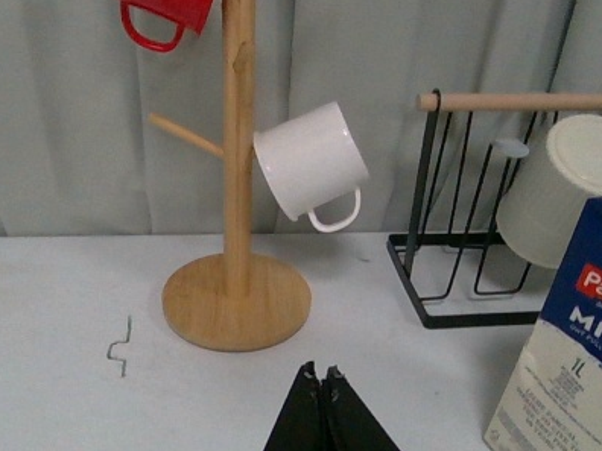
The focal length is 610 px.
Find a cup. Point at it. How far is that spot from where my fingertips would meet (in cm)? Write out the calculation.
Where the fingertips would meet: pixel (305, 371), depth ≈ 10.2 cm
Cup: pixel (310, 161), depth ≈ 42.0 cm
Ahead = object depth - fingertip depth = 42.0 - 10.2 = 31.8 cm
Right of the fingertips ≈ 3.1 cm
Down from the fingertips ≈ -7.8 cm
Total distance = √(ahead² + right² + down²) = √(31.8² + 3.1² + (-7.8)²) = 32.9 cm
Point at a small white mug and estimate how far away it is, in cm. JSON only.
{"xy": [589, 157], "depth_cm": 41.2}
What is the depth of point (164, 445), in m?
0.394
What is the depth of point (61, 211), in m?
0.578
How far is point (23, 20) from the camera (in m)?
0.465
